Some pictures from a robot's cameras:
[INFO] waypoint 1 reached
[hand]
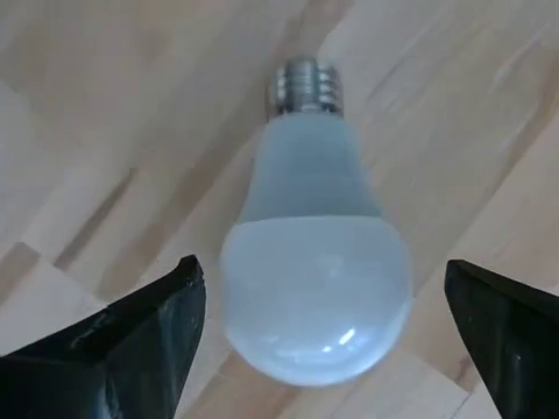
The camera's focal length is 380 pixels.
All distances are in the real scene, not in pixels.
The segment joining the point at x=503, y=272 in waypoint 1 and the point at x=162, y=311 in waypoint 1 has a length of 12.7 cm.
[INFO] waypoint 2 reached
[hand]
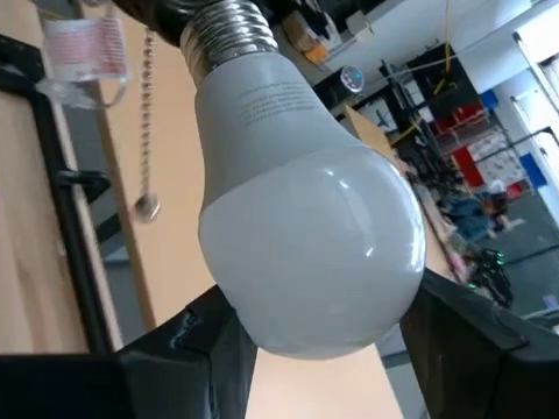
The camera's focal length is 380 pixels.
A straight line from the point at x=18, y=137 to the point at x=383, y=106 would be 361.6 cm long.
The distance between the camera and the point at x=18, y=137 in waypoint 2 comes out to 49.3 cm.
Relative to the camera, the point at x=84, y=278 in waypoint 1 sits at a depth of 13.8 cm.
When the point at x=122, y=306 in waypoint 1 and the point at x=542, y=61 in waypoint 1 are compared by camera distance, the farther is the point at x=542, y=61 in waypoint 1.
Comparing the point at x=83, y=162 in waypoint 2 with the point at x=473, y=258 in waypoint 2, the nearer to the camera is the point at x=83, y=162 in waypoint 2.
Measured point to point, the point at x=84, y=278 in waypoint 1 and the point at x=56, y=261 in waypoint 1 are 1.2 cm apart.
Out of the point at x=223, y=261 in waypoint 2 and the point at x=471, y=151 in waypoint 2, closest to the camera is the point at x=223, y=261 in waypoint 2.
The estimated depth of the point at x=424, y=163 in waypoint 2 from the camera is 312.7 cm.
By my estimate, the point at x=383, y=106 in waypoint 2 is 371.0 cm from the camera.
